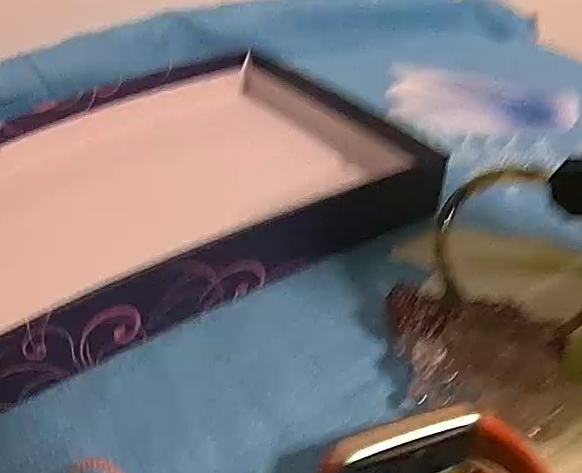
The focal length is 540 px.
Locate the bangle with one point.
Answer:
[516,250]

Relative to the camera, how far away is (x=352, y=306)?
195 millimetres

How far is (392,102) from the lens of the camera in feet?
1.146

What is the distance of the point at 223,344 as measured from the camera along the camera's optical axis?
0.593 feet

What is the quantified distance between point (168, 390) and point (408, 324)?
8.3cm

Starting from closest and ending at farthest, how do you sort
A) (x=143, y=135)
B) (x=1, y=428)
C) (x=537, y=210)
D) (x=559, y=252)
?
(x=1, y=428)
(x=559, y=252)
(x=537, y=210)
(x=143, y=135)

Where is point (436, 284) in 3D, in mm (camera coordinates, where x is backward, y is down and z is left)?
(-202, 18, -56)

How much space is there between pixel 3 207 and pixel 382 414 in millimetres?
220

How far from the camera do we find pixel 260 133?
0.312 metres

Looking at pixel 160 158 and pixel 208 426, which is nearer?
pixel 208 426

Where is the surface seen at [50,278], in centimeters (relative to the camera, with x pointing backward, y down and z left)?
(-21.0, 1.4, 10.2)

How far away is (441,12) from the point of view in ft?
1.728

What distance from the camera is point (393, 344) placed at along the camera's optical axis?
180 millimetres

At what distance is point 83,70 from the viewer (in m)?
0.367

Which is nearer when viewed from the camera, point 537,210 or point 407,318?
point 407,318

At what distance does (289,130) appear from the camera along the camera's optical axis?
1.034ft

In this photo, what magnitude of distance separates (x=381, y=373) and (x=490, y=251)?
8.6cm

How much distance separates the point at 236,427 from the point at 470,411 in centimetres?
7.1
